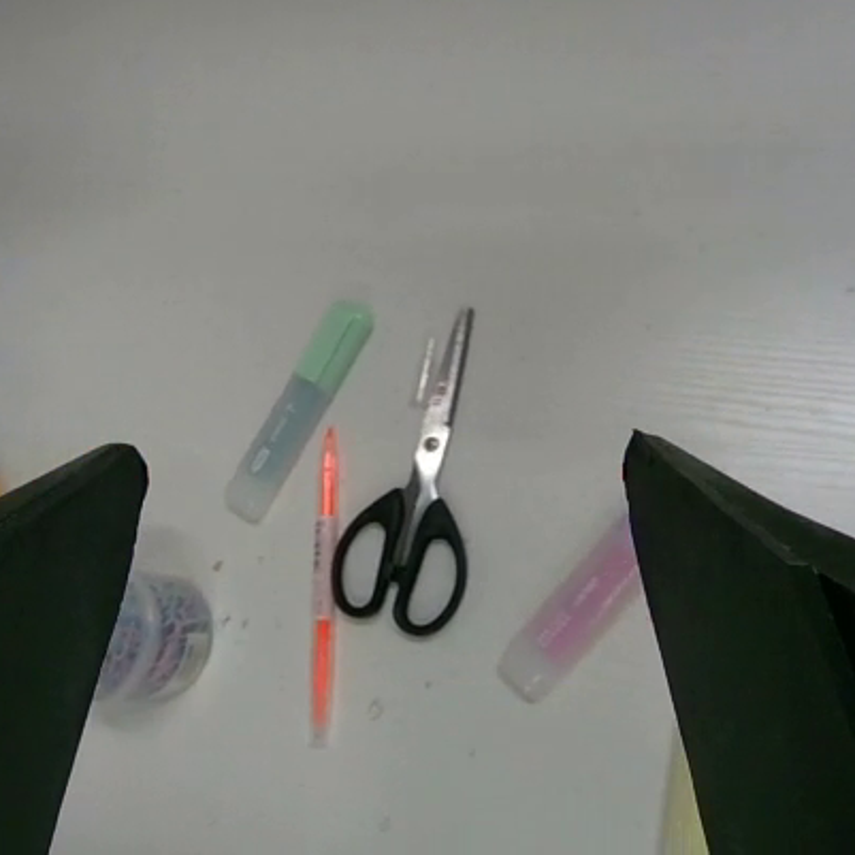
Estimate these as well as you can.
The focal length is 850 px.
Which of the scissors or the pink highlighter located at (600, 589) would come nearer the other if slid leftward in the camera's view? the pink highlighter
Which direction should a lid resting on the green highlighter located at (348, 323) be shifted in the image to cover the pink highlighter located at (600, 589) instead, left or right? right
